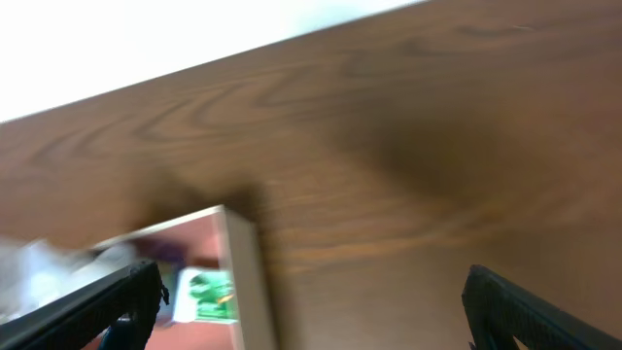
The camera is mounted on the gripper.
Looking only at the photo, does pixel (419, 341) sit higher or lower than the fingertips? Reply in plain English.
In the photo, pixel (419, 341) appears lower than the fingertips.
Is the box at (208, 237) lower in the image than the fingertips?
No.
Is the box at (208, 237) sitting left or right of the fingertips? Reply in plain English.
In the photo, the box at (208, 237) is found to the left of the gripper.
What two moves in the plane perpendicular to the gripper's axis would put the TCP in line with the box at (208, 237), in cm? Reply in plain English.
The sideways and vertical offset from the gripper's axis to the box at (208, 237) is 12.1 centimetres to the left and 15.5 centimetres down.
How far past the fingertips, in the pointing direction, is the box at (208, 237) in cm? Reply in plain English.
The gripper's remaining advance to be level with the box at (208, 237) is 23.8 centimetres.
